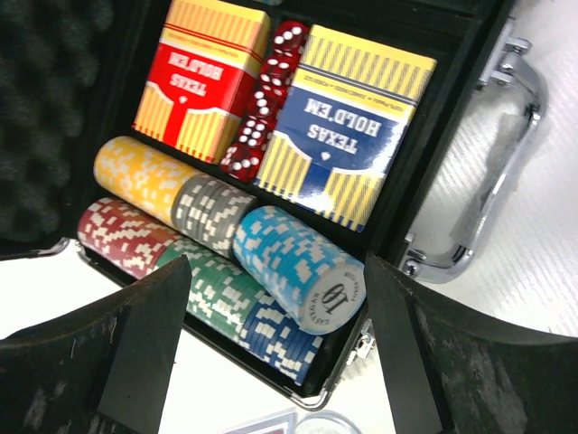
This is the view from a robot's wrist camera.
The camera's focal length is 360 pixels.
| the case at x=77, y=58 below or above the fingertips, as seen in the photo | Above. |
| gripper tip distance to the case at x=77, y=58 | 19 cm. |
